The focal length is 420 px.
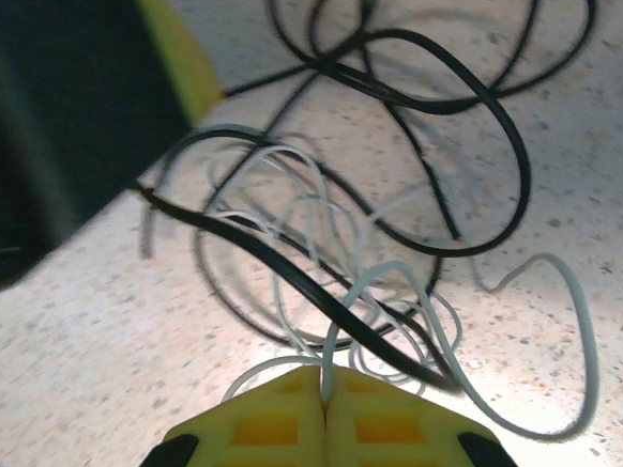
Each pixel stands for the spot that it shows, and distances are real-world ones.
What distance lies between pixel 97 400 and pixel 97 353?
0.025 metres

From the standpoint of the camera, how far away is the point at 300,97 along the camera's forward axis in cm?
18.2

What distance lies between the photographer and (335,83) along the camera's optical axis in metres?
0.177

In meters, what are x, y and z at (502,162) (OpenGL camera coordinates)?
(0.074, 0.027, -0.159)

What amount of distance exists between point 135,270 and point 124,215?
0.028 metres

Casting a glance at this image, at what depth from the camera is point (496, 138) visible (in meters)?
0.159

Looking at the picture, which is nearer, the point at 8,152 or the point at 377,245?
the point at 8,152

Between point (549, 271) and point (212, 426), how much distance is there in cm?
13.9

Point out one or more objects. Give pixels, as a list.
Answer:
- white cable (419, 282)

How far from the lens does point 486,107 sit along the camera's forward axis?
0.525ft

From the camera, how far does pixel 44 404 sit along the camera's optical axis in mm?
229

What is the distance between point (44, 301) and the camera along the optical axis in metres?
0.226

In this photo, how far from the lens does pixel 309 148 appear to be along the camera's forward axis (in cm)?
18.1

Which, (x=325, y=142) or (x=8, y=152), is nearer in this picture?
(x=8, y=152)

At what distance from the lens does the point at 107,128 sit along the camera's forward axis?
0.260 feet

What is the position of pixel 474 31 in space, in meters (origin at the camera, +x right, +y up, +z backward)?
(0.063, 0.079, -0.160)

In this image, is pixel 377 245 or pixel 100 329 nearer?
pixel 377 245

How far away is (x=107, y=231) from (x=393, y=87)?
0.155 metres
